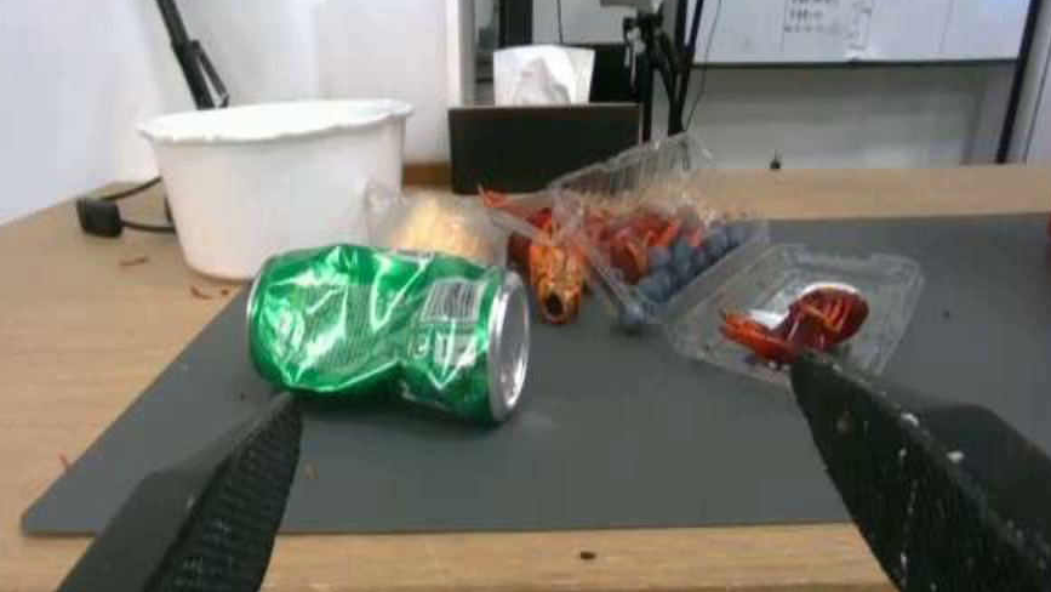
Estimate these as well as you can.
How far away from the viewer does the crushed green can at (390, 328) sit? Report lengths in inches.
11.7 inches
